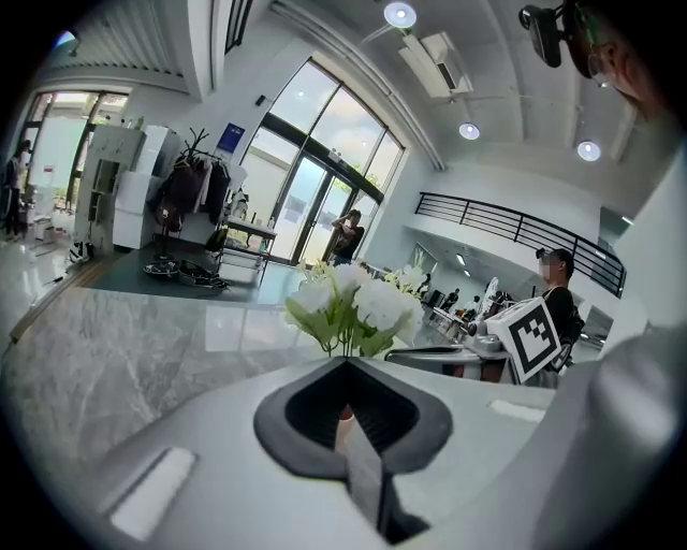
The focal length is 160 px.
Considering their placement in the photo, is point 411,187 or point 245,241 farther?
point 411,187

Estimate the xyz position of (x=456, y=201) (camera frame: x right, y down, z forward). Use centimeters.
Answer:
(310.1, -212.4, 375.3)

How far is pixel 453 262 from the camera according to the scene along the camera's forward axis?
5.235 meters

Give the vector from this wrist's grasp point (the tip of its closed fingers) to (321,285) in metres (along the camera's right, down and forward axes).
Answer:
(-0.027, -0.047, 0.023)

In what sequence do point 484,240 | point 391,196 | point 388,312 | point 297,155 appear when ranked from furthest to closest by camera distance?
point 391,196, point 484,240, point 297,155, point 388,312

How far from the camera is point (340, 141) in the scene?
2975 mm

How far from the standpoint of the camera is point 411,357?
16.4 cm

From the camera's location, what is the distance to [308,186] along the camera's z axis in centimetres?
310.0

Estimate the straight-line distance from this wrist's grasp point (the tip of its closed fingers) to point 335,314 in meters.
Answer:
0.039

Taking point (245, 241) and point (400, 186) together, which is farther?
point (400, 186)

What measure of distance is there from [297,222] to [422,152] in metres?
4.362

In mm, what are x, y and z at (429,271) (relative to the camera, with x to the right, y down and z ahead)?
(3186, -244, 5696)

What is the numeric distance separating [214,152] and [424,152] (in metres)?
5.250

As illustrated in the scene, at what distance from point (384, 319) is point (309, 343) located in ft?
1.284

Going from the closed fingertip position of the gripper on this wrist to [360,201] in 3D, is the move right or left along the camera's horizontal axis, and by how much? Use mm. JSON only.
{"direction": "right", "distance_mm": 379}

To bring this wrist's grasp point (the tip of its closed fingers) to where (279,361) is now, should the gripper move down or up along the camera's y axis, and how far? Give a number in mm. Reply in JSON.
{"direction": "down", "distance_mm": 142}

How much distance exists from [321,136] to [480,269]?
5.752 metres

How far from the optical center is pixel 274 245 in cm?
322.9

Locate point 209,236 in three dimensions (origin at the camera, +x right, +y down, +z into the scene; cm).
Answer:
(-211.1, -64.0, 207.1)

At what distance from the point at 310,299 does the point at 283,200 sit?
341.4 cm

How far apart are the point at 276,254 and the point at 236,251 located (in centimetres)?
117.1

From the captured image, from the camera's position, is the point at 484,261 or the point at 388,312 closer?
the point at 388,312

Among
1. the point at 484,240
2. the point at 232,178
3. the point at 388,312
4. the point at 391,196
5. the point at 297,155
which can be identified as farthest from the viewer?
the point at 391,196

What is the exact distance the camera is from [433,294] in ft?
17.619

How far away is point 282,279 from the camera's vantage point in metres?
2.746

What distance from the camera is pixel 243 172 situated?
6.583ft

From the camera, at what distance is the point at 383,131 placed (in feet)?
11.003
